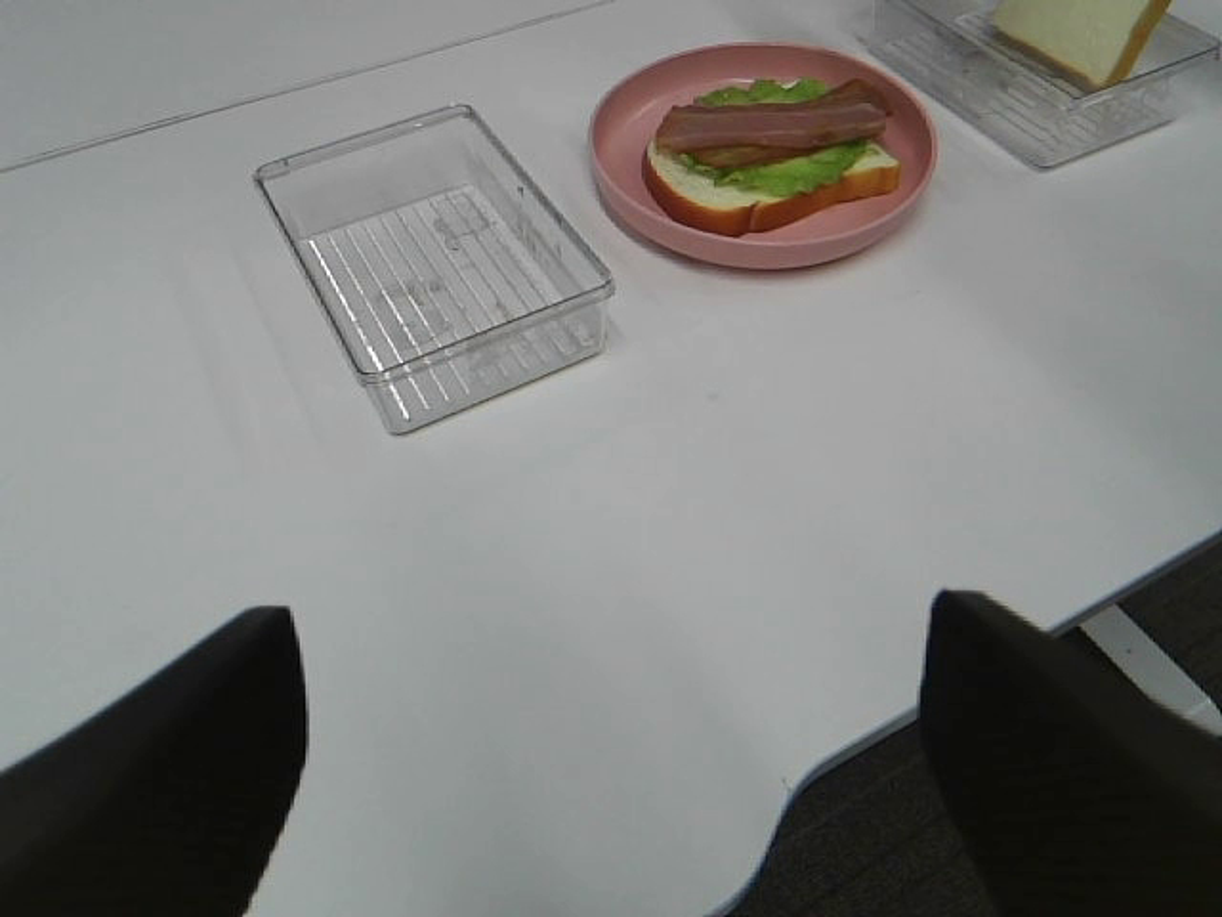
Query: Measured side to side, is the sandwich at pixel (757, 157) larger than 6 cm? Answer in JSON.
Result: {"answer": true}
